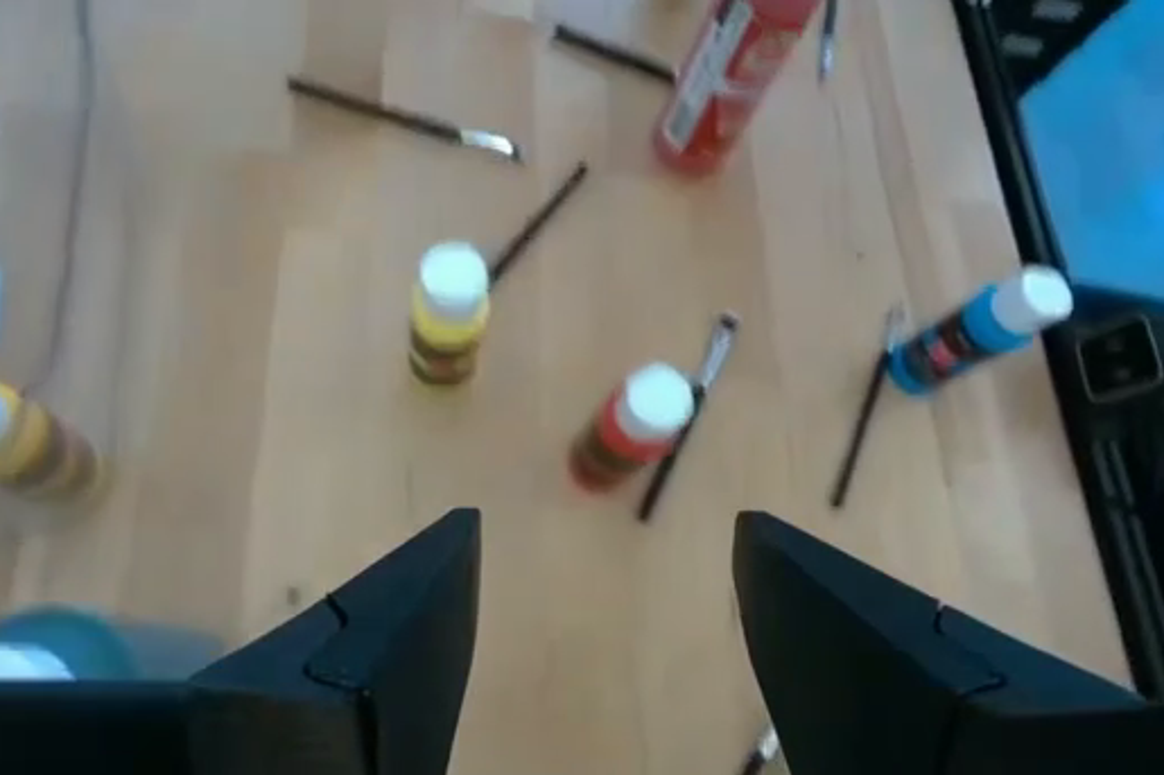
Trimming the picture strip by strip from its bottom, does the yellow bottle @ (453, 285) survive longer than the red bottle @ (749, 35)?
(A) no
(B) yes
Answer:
(A)
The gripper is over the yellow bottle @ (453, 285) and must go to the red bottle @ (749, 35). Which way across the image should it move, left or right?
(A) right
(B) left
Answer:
(A)
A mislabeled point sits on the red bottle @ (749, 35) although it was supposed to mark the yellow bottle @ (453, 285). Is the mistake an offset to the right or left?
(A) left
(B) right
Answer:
(B)
